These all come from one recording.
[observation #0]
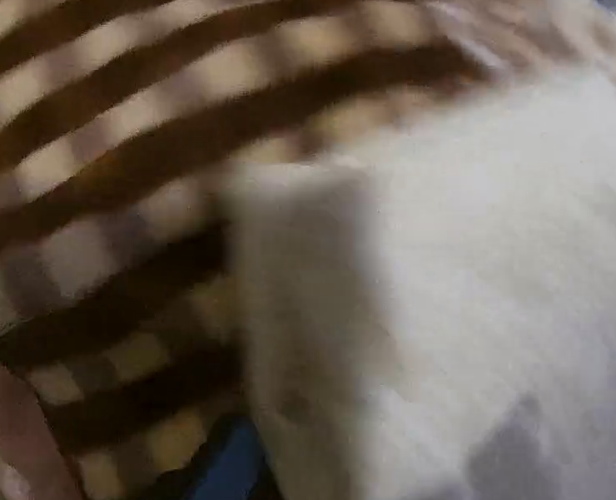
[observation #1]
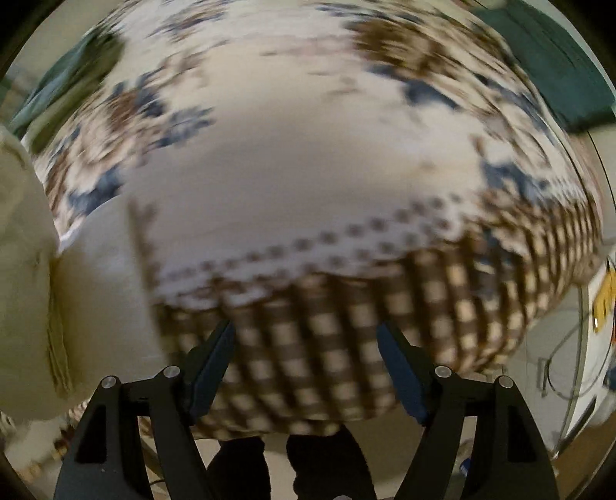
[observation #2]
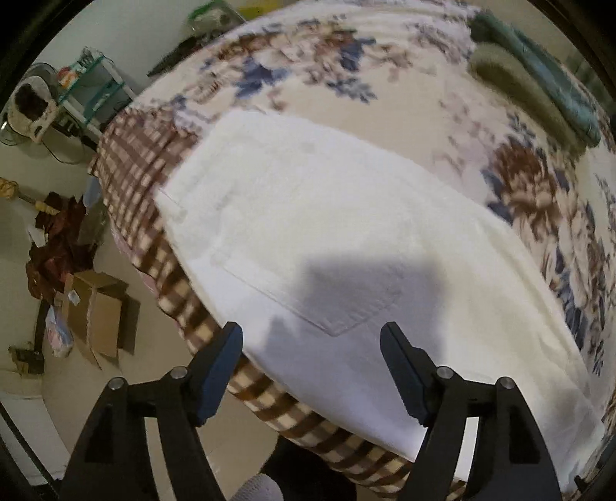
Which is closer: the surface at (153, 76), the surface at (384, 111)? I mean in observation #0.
The surface at (153, 76) is closer to the camera.
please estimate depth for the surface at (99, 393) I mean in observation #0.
Around 12.6 cm.
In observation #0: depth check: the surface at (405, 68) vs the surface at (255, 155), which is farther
The surface at (405, 68).
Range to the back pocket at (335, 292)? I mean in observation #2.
Roughly 19.5 cm.
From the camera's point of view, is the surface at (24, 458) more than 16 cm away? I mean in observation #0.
no
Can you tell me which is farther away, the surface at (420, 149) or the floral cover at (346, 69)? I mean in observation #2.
The floral cover at (346, 69), by depth.
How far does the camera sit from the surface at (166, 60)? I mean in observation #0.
14.1 cm.
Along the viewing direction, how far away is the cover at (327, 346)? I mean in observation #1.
Estimated at 14.8 cm.
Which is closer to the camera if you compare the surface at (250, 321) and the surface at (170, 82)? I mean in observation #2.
The surface at (250, 321), by the look of it.
